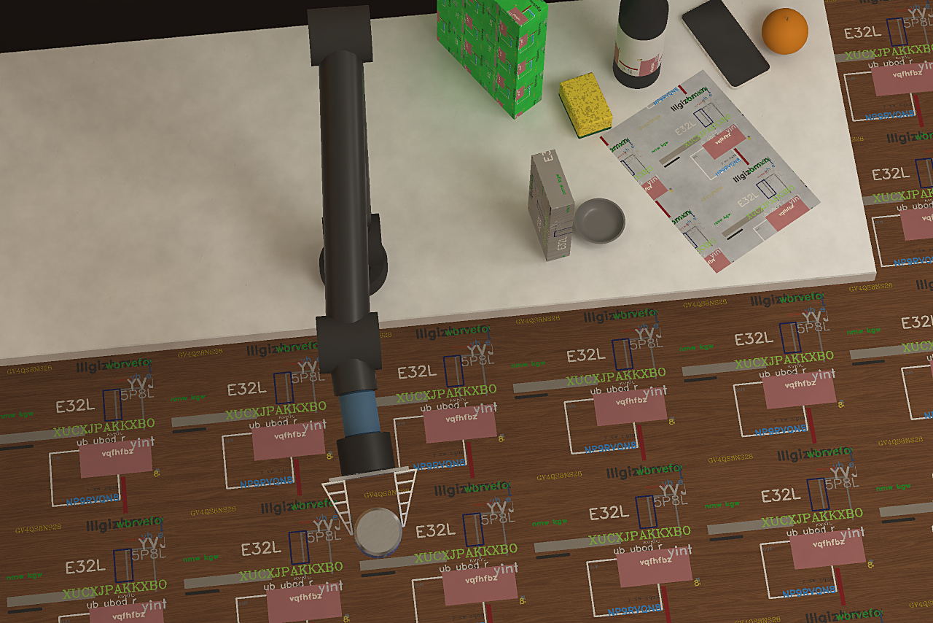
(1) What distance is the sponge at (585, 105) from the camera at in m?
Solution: 4.60
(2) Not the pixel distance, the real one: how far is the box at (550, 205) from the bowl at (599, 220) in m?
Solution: 0.20
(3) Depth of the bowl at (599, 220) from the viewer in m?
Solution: 4.55
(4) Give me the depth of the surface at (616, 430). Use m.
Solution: 5.08
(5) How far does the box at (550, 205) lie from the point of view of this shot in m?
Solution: 4.37
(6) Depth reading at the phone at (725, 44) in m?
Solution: 4.69
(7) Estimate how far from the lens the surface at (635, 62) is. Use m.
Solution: 4.58
